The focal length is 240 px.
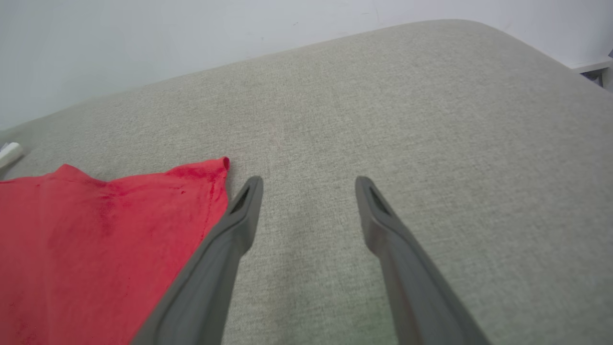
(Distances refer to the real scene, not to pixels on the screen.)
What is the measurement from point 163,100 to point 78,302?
0.229 metres

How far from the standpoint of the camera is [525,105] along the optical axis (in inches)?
7.23

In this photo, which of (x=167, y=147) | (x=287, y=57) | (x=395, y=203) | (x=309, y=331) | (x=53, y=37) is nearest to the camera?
(x=309, y=331)

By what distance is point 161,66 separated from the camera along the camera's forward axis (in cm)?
48.3

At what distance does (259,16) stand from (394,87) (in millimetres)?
352

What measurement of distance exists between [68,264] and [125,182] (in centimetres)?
6.7

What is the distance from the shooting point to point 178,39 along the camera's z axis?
1.478ft

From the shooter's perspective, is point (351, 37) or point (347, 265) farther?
point (351, 37)

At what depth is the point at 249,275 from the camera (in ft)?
0.431

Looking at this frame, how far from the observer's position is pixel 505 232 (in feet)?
0.414

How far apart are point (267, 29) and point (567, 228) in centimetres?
50.6

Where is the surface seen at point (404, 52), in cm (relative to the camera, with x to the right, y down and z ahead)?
(11.2, -13.2, 26.2)

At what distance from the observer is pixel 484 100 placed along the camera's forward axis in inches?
7.56

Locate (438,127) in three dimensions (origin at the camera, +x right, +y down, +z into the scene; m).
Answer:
(0.103, -0.033, 0.179)

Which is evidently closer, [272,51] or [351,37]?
[351,37]

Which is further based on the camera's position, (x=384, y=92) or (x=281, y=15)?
(x=281, y=15)

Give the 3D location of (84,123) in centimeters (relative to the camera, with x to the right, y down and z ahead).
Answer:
(-27.9, -5.9, 28.7)

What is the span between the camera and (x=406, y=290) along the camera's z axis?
0.063 meters

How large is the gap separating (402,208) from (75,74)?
66.8cm

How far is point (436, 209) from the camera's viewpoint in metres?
0.140

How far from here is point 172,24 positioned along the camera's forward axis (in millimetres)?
430

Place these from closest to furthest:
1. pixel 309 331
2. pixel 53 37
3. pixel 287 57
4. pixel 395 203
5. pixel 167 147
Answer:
pixel 309 331
pixel 395 203
pixel 167 147
pixel 287 57
pixel 53 37

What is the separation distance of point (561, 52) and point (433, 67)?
66.0 centimetres
